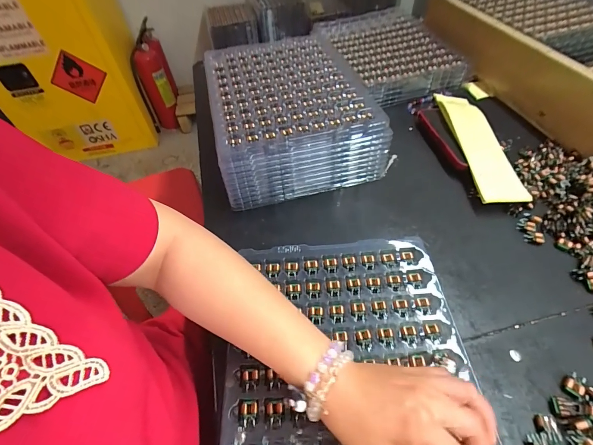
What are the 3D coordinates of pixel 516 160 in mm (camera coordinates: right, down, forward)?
(347, -97, 494)

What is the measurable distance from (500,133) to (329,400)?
54.2cm

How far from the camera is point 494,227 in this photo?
1.409 ft

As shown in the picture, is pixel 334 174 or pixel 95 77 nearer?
pixel 334 174

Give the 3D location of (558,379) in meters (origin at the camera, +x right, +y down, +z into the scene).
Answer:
(0.252, 0.151, 0.302)

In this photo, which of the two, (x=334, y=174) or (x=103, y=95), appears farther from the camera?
(x=103, y=95)

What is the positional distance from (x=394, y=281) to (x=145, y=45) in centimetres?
190.4

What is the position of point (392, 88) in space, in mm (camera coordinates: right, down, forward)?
(183, -255, 598)

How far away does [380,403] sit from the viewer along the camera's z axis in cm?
22.0

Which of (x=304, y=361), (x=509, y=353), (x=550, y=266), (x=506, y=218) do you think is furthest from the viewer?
(x=506, y=218)

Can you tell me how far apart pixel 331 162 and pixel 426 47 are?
439 mm

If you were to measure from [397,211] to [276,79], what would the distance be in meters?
0.299

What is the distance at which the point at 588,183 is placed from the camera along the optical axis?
1.381ft

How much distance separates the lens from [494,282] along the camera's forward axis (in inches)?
15.00

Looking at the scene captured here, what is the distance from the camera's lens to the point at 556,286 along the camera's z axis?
1.198 feet

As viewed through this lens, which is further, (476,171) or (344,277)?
(476,171)

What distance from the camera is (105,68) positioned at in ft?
5.021

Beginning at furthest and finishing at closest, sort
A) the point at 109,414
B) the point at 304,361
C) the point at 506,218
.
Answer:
the point at 506,218
the point at 304,361
the point at 109,414

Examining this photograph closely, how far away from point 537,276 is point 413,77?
0.421 meters

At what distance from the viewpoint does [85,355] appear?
0.180 metres

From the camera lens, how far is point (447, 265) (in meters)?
0.396

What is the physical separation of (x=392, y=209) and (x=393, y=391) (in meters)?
0.317

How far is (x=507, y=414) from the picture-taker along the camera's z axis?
28.7 centimetres
